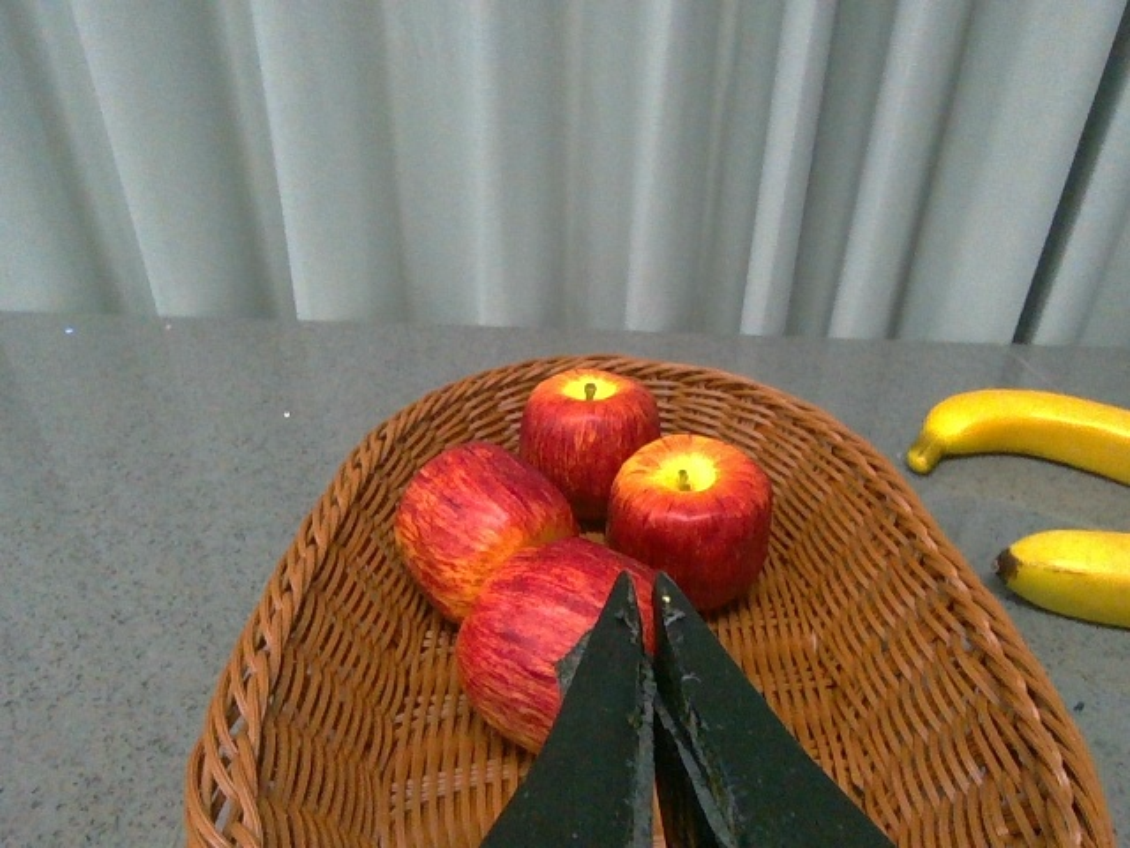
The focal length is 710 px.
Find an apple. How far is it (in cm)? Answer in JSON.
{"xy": [693, 499], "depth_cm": 27.2}
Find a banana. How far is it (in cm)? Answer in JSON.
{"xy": [1072, 573], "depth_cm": 30.5}
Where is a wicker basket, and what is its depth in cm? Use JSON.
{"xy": [343, 737], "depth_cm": 22.2}
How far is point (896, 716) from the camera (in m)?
0.23
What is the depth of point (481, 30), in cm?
50.8
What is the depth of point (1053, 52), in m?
0.50
